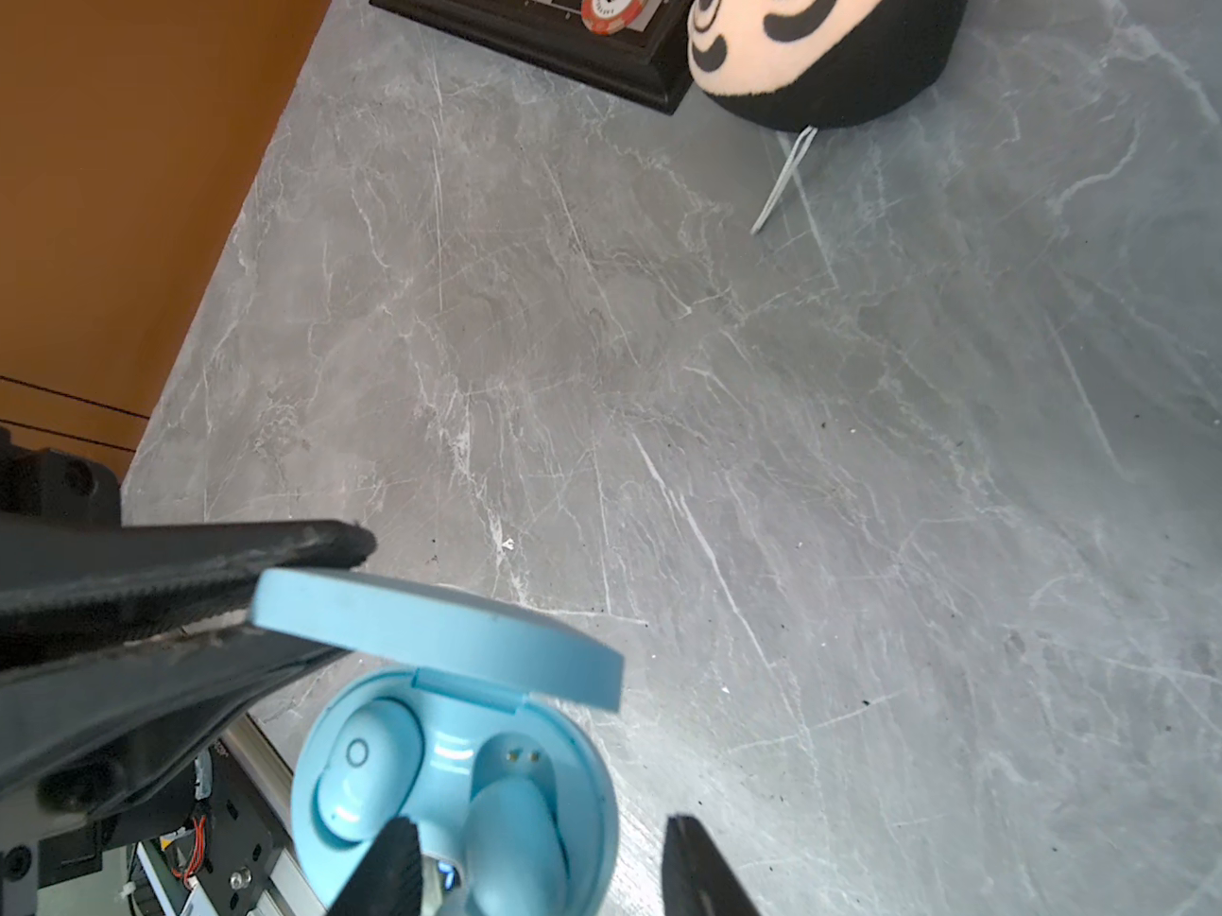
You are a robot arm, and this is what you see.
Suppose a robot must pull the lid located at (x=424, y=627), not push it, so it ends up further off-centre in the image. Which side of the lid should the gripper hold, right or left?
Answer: left
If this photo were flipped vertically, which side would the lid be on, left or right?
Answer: left
